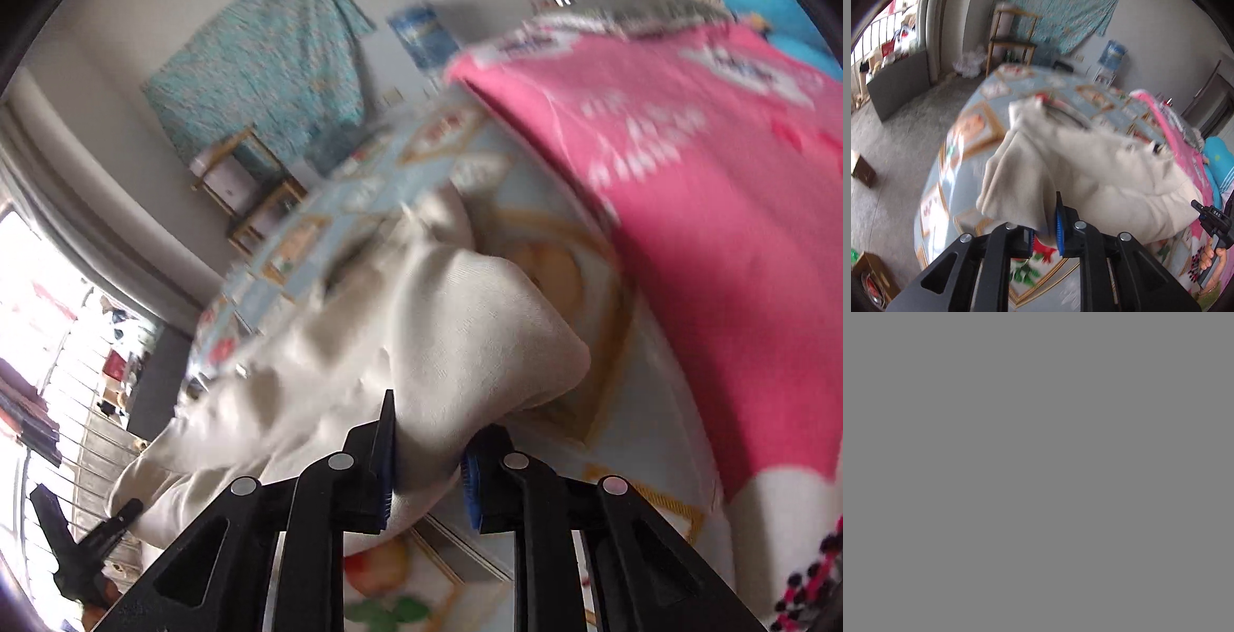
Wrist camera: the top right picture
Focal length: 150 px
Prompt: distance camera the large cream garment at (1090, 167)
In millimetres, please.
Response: 208 millimetres

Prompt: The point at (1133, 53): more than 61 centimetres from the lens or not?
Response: yes

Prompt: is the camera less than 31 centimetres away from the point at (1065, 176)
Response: yes

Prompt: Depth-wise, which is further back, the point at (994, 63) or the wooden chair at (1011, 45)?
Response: the point at (994, 63)

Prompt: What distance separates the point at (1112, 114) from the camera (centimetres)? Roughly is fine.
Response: 40 centimetres

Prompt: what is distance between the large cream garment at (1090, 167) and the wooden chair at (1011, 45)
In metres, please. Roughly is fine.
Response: 1.18 metres

